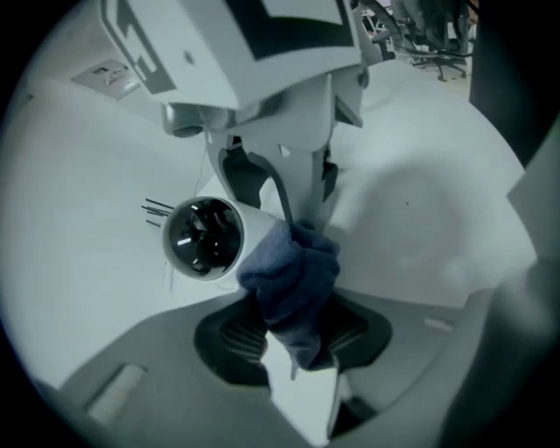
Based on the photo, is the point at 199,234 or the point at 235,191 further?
the point at 235,191

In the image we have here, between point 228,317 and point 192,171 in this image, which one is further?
point 192,171

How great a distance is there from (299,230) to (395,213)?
84mm

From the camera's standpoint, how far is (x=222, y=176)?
10.7 cm

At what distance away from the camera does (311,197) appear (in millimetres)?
61

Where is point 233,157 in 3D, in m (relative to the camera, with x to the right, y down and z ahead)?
(-0.041, -0.052, 0.096)

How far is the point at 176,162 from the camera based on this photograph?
0.775 m

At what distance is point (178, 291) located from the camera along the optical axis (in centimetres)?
40.8

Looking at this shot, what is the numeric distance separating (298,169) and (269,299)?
8.4 cm

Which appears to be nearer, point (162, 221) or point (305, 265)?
point (305, 265)

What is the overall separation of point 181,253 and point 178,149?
107.1 cm

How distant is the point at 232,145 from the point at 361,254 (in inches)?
5.16

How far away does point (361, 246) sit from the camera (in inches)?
4.04

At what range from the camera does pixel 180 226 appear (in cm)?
7.5

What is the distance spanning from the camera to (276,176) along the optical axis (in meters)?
0.063

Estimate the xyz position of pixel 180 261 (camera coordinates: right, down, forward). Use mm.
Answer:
(-80, 30, 85)

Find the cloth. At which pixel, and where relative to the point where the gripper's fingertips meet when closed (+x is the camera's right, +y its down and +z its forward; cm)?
(288,271), offset (-0.5, -2.2, -2.8)

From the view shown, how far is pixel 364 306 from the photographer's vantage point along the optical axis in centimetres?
6.5
